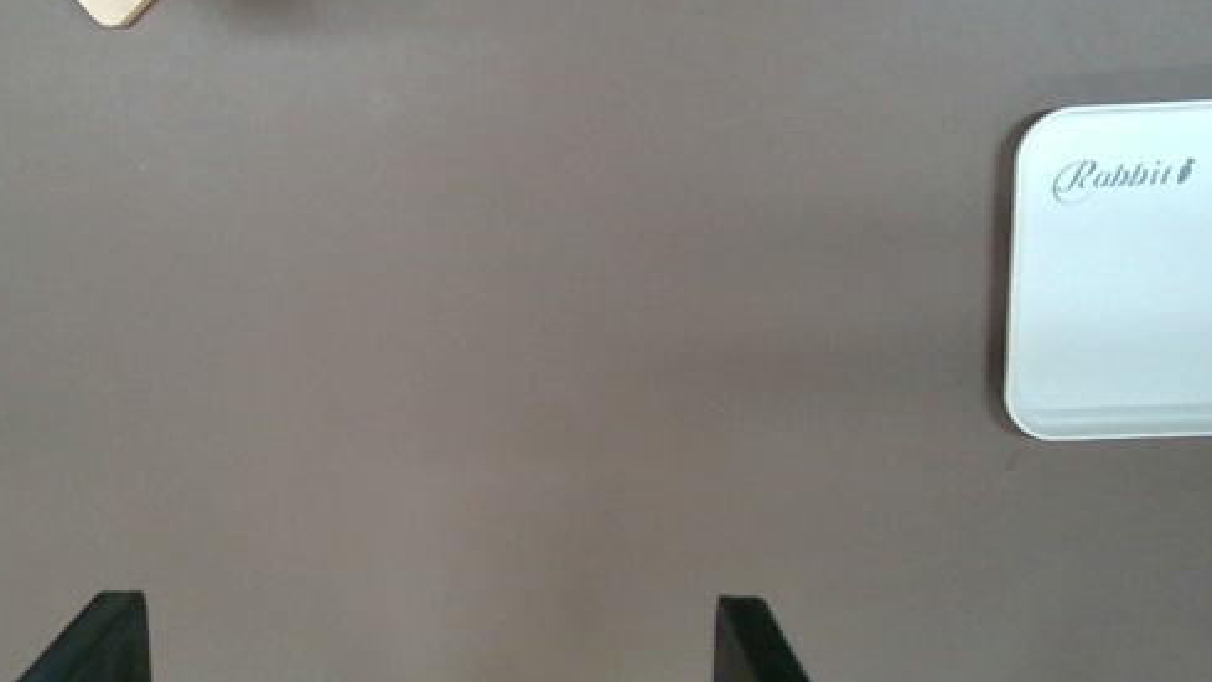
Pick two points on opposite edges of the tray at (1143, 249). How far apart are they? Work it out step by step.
Physical size ≈ 21.8 cm
Opposite edges: (1141, 105), (1141, 435)
Size in pixels = 435 − 105 = 330 px
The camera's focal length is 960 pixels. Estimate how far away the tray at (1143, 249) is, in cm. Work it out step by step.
Depth = focal length × physical size ÷ size in pixels = 960 × 21.8 ÷ 330 = 63.4 cm
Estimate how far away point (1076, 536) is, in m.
0.659
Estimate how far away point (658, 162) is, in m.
0.629
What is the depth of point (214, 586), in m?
0.699
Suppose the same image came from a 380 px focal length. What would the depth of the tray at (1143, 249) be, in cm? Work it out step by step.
Depth = focal length × physical size ÷ size in pixels = 380 × 21.8 ÷ 330 = 25.1 cm
